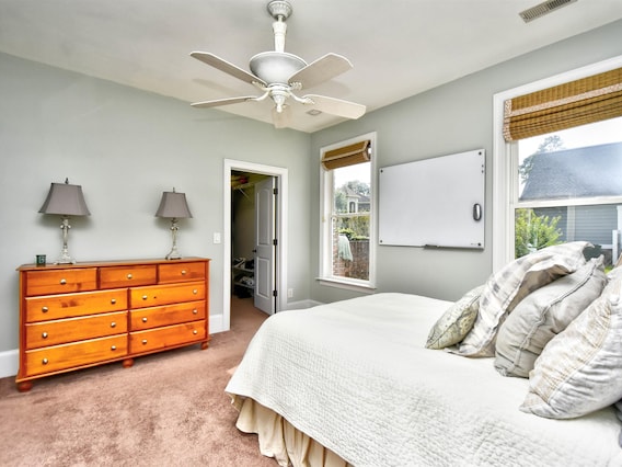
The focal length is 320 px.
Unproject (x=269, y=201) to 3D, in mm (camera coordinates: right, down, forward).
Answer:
(-580, -461, 4574)

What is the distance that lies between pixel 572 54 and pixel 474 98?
28.4 inches

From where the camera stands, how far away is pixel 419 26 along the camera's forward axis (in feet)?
7.34

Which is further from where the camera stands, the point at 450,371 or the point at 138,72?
the point at 138,72

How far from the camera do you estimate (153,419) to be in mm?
2086

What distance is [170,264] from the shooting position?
3.09 meters

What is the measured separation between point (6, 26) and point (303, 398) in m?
3.22

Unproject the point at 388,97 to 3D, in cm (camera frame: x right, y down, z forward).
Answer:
(83, -146, 339)

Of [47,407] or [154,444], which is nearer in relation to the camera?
[154,444]

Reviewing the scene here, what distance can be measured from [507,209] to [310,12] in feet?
7.11

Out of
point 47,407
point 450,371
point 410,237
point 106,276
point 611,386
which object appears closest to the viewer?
point 611,386

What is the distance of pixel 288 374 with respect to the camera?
1614 millimetres

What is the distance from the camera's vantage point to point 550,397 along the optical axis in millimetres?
866

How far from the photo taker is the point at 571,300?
3.44 ft

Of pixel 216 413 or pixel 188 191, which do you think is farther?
pixel 188 191

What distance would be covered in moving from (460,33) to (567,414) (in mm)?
2469

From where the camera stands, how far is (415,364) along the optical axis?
1.24 metres

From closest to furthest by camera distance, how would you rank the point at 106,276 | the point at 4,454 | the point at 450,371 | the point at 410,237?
the point at 450,371, the point at 4,454, the point at 106,276, the point at 410,237

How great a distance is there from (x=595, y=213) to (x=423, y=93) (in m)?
1.87

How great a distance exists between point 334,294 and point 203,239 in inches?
71.9

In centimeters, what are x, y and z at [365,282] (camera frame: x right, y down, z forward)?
(68, 61, 396)

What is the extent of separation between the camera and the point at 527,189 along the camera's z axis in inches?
102

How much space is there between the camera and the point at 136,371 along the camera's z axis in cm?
281
